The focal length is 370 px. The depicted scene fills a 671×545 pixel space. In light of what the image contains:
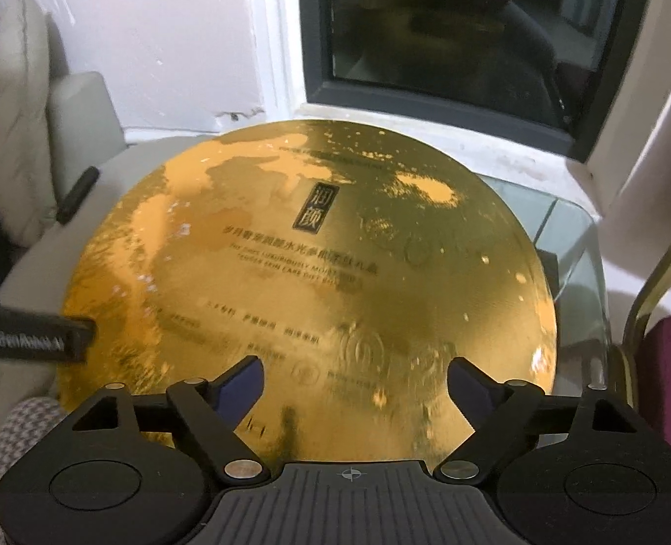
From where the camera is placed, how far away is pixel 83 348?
0.560ft

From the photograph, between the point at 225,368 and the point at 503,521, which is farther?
the point at 225,368

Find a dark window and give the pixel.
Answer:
(446, 34)

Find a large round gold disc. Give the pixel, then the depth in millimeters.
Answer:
(298, 264), 235 millimeters

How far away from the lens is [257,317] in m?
0.215

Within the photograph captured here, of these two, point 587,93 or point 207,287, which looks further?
point 587,93

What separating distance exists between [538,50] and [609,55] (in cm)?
10.9

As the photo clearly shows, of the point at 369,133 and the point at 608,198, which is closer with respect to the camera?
the point at 369,133

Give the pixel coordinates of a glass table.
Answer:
(568, 244)

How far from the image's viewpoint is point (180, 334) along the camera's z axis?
0.210 meters

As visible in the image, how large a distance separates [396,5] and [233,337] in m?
0.494

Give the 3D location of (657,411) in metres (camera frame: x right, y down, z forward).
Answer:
(0.342, 0.147, 0.255)

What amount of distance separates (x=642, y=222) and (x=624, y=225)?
0.105 ft

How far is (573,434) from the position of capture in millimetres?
59

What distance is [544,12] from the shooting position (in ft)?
1.129

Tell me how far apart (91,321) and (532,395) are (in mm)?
256

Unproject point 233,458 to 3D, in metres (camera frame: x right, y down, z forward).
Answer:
(-0.020, 0.035, 0.061)

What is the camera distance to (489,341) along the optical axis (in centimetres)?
20.1

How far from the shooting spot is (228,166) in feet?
0.960

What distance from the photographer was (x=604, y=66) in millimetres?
352
